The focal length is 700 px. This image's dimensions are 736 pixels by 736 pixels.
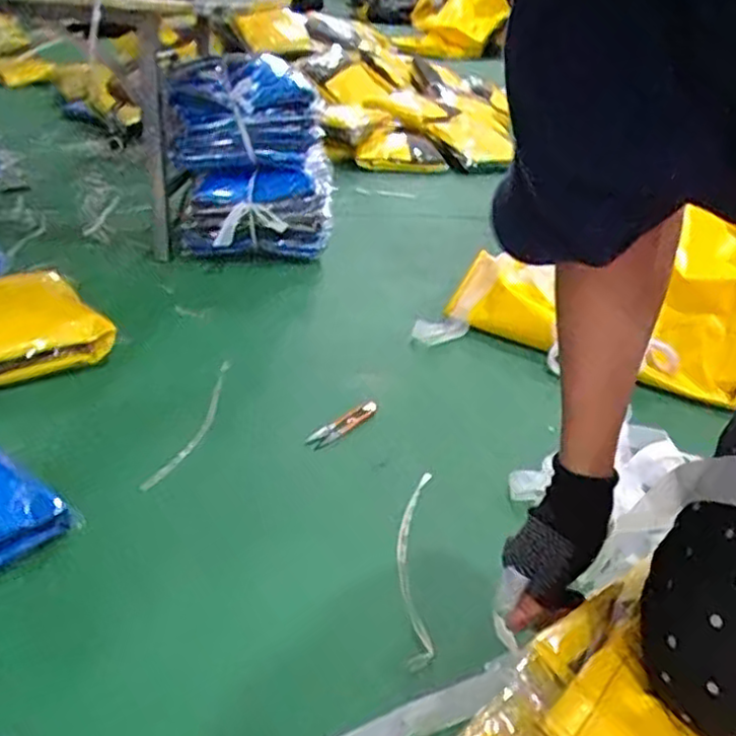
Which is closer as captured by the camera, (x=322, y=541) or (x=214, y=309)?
(x=322, y=541)

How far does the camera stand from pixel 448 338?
116.8 cm

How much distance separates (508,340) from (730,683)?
0.876m

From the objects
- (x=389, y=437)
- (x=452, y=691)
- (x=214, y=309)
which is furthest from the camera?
(x=214, y=309)

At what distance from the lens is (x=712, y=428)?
103.6cm

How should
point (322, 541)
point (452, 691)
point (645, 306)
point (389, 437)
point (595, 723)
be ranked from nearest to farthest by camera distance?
point (595, 723) → point (645, 306) → point (452, 691) → point (322, 541) → point (389, 437)

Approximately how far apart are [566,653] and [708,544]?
0.107m

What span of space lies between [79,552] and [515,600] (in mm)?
446

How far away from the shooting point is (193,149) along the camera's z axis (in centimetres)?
133.0

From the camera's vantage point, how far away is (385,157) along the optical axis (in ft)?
7.290

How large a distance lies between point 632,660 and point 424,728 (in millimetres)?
221

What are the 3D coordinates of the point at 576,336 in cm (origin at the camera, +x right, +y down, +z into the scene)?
(14.1, -2.2, 47.6)

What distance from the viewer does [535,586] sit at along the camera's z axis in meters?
0.492

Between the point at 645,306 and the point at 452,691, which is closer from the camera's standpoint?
the point at 645,306

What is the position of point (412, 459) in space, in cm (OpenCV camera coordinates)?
(5.5, 11.4, 86.9)

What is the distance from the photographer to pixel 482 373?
1.076 metres

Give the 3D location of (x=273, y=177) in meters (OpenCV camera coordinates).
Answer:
(-0.185, -0.371, 1.371)

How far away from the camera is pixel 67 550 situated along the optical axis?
0.702 metres

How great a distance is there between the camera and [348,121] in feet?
7.618

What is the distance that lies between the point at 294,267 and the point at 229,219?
0.503ft

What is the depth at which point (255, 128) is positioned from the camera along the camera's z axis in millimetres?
1325

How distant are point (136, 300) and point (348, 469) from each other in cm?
63.5
